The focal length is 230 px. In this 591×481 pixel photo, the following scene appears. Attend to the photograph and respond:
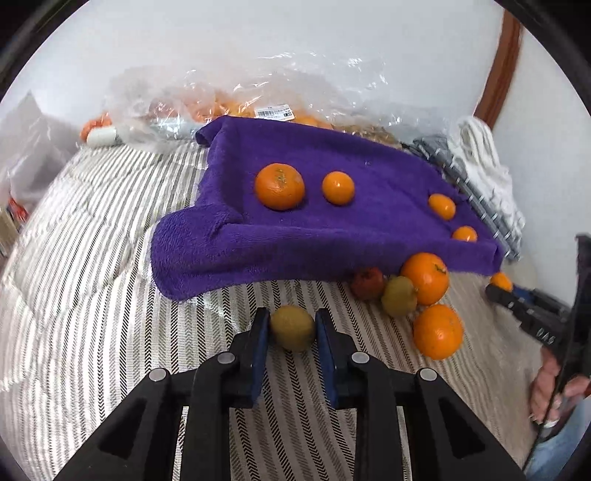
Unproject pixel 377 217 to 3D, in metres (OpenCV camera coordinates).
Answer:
(0.086, -0.039, 0.216)

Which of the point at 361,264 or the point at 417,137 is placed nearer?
the point at 361,264

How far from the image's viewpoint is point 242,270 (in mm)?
131

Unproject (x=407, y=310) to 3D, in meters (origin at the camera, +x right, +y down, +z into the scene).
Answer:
(0.077, 0.036, 0.135)

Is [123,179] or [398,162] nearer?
[123,179]

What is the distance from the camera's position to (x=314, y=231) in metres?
0.130

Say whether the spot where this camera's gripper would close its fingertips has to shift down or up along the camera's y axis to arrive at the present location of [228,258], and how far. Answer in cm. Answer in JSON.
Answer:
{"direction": "up", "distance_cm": 3.4}

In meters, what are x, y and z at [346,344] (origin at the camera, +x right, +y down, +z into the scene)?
(0.022, 0.036, 0.087)

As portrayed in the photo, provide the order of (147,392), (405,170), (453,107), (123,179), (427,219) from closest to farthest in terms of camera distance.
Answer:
1. (147,392)
2. (123,179)
3. (427,219)
4. (405,170)
5. (453,107)

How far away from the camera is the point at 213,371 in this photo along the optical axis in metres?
0.068

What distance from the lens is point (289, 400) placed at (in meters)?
0.101

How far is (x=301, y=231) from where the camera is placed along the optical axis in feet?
0.416

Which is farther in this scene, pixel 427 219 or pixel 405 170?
pixel 405 170

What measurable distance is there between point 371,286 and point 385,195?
0.158 m

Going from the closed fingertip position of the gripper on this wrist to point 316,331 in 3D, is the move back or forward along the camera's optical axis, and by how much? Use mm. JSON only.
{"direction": "back", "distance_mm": 20}

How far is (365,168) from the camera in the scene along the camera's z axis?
0.959 ft

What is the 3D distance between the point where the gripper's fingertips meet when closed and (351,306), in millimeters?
44

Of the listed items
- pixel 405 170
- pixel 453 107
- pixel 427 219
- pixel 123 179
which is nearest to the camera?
pixel 123 179

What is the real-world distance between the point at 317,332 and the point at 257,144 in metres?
0.225

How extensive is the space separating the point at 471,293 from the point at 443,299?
2.24 inches

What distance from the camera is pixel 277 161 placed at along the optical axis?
0.787 ft

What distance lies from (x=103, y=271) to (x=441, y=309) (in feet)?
0.773

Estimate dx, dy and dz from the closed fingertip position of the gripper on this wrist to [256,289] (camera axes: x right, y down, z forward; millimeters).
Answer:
(-22, -14, 10)

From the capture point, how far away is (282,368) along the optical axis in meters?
0.112

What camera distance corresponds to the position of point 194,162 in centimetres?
21.9

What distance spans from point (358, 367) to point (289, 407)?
54 millimetres

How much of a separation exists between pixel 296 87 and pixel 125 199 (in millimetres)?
311
